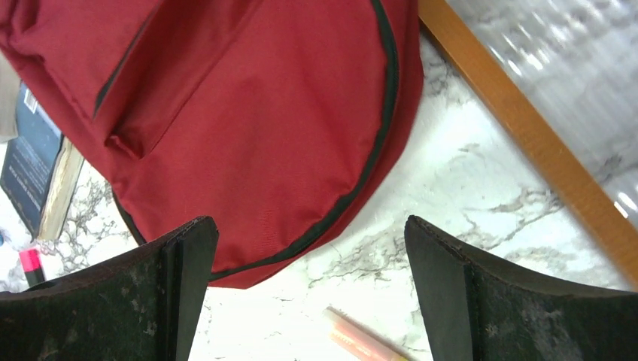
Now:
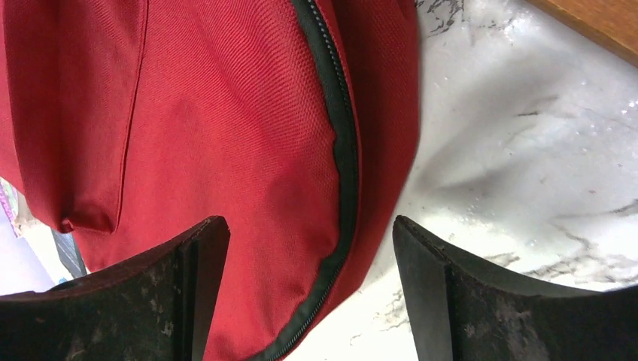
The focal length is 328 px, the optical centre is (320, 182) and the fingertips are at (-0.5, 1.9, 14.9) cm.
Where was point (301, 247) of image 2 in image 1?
[326, 188]
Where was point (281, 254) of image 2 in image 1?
[303, 189]
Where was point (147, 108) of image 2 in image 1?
[220, 76]
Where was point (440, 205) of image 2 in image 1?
[404, 192]
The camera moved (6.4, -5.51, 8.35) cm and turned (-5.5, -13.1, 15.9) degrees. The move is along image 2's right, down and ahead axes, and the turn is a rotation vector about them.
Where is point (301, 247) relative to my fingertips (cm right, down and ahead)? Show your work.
Match in image 1: (326, 188)
Lens distortion: small
Without the rotation = (326, 188) rotated by (5.5, 13.1, -15.9) degrees = (399, 144)
Parallax in y = 144 − 247 = -103 px
Pixels from centre = 144 − 182 = -38 px
Depth = (focal length × move down − pixels from centre × move ahead) / parallax = (328 × (-5.51) − (-38) × 8.35) / (-103) = (-1807.28 − (-317.3)) / (-103) = -1489.98 / (-103) = 14.5 cm
Right of the camera = (x − centre x) × depth / focal length = (301 − 320) × 14.5 / 328 = -0.8 cm
Down from the camera = (y − centre y) × depth / focal length = (247 − 182) × 14.5 / 328 = 2.9 cm
Offset = (right, down, depth) − fingertips = (-0.8, 2.9, 14.5) − (-0.5, 1.9, 14.9) = (-0.3, 1.0, -0.4) cm
If I closed now, would that point be between the fingertips? yes
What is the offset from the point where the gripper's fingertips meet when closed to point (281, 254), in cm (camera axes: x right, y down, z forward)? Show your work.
Match in image 1: (303, 189)
Lens distortion: small
Without the rotation = (303, 189) rotated by (5.5, 13.1, -15.9) degrees = (376, 152)
Parallax in y = 152 − 254 = -102 px
Pixels from centre = 152 − 182 = -30 px
Depth = (focal length × move down − pixels from centre × move ahead) / parallax = (328 × (-5.51) − (-30) × 8.35) / (-102) = (-1807.28 − (-250.5)) / (-102) = -1556.78 / (-102) = 15.3 cm
Right of the camera = (x − centre x) × depth / focal length = (281 − 320) × 15.3 / 328 = -1.8 cm
Down from the camera = (y − centre y) × depth / focal length = (254 − 182) × 15.3 / 328 = 3.4 cm
Offset = (right, down, depth) − fingertips = (-1.8, 3.4, 15.3) − (-0.5, 1.9, 14.9) = (-1.3, 1.5, 0.4) cm
If I closed now, would that point be between the fingertips? maybe
